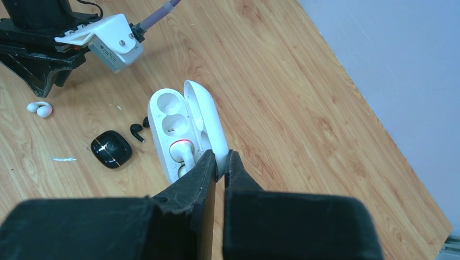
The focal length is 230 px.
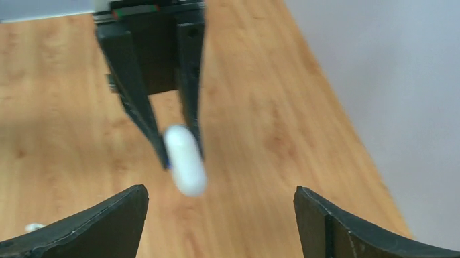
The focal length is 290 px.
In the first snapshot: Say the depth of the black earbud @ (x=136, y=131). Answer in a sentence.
I'd say 36.2 centimeters.
